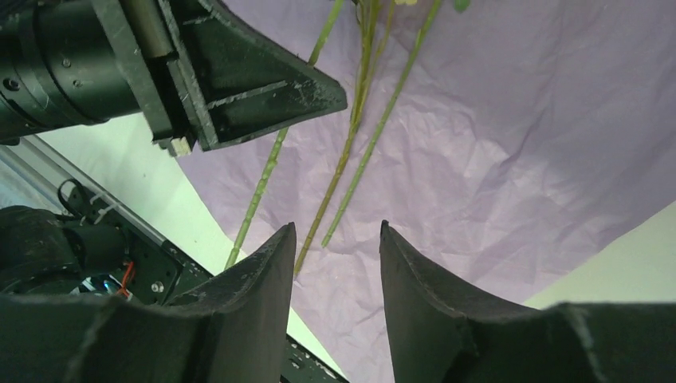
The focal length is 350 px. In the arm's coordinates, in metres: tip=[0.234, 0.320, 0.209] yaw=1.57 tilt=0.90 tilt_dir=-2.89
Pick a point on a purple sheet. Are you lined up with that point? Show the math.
Purple sheet: at (522, 167)
Where the gripper would land if lowered straight down: (399, 202)
Error right in the image ≈ 0.107 m
Error up in the image ≈ 0.033 m
Image right, in the arm's axes = (cos(yaw), sin(yaw)) = (cos(1.57), sin(1.57)) = (0.001, 1.000)
Image up, in the arm's axes = (-sin(yaw), cos(yaw)) = (-1.000, 0.001)
Move = error right * image right + error up * image up = 0.107 * (0.001, 1.000) + 0.033 * (-1.000, 0.001) = (-0.033, 0.107) m
New position = tip + move = (0.234, 0.320) + (-0.033, 0.107) = (0.201, 0.427) m
Length of the move = sqrt((-0.033)^2 + 0.107^2) = 0.112 m
Lined up (within 0.02 m)? 0.112 >= 0.02, so no
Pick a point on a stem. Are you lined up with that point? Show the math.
Stem: at (346, 203)
Where the gripper would land if lowered straight down: (399, 202)
Error right in the image ≈ -0.055 m
Error up in the image ≈ -0.001 m
Image right, in the arm's axes = (cos(yaw), sin(yaw)) = (cos(1.57), sin(1.57)) = (0.001, 1.000)
Image up, in the arm's axes = (-sin(yaw), cos(yaw)) = (-1.000, 0.001)
Move = error right * image right + error up * image up = -0.055 * (0.001, 1.000) + (-0.001) * (-1.000, 0.001) = (0.001, -0.055) m
New position = tip + move = (0.234, 0.320) + (0.001, -0.055) = (0.235, 0.265) m
Length of the move = sqrt(0.001^2 + (-0.055)^2) = 0.055 m
Lined up (within 0.02 m)? 0.055 >= 0.02, so no
